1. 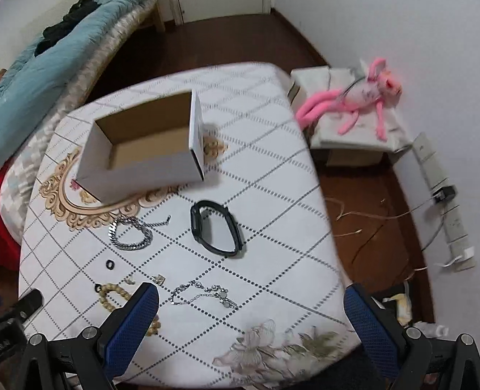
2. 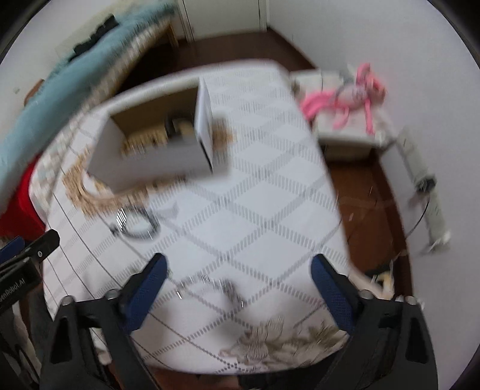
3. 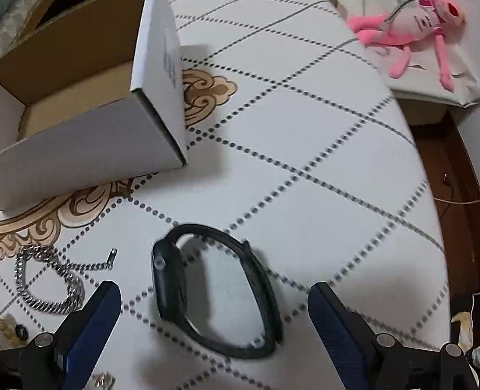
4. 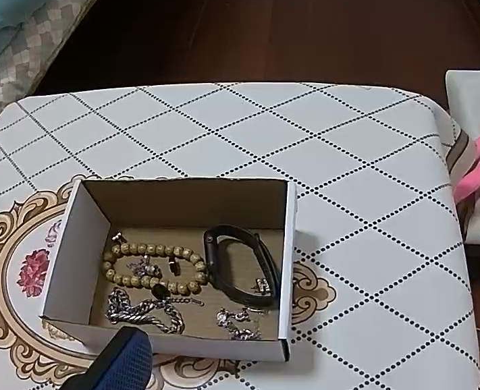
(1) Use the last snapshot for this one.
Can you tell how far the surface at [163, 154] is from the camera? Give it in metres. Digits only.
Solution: 0.422
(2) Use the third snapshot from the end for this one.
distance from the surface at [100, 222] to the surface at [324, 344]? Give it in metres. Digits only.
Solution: 0.359
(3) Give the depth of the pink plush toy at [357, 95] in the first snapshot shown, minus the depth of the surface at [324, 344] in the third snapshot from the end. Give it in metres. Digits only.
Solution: 0.487
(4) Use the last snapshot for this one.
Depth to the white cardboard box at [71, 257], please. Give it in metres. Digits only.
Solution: 0.308
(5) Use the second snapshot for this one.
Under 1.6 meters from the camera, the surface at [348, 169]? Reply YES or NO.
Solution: YES
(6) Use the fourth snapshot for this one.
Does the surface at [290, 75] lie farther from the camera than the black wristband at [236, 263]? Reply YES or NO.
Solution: YES
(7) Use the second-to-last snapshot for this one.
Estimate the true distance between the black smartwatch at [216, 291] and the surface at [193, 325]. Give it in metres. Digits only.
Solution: 0.023
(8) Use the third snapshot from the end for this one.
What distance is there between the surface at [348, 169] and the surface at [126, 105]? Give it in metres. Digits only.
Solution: 0.805
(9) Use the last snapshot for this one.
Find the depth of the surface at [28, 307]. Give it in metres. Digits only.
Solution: 0.345
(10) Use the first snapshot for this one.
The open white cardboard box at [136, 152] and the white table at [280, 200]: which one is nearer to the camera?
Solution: white table
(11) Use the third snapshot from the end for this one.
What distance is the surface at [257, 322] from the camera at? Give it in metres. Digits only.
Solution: 0.175
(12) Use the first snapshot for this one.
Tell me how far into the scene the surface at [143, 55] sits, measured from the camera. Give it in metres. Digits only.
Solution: 1.388
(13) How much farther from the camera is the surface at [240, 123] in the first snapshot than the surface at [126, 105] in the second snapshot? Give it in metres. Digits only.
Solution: 0.122
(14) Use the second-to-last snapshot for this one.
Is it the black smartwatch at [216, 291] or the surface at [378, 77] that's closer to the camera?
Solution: black smartwatch at [216, 291]
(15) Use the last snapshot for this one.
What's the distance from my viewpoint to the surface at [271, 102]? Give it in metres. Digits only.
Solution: 0.444
